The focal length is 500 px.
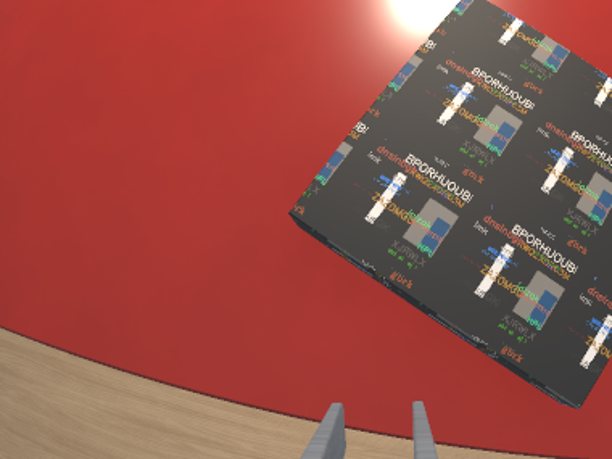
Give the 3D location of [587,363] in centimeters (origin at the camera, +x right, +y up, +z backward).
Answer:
(12.8, -6.2, -19.9)

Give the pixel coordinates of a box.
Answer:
[509,197]

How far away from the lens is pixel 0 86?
33.6 centimetres

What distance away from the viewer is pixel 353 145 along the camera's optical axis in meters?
0.242

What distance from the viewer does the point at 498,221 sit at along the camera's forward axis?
0.222m

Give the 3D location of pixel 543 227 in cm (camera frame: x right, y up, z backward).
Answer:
(11.1, 0.1, -21.7)

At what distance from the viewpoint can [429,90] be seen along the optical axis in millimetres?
242

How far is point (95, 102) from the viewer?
313mm

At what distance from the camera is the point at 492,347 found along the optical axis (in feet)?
0.687

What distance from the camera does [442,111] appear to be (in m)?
0.238

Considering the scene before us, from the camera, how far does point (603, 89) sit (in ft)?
0.746
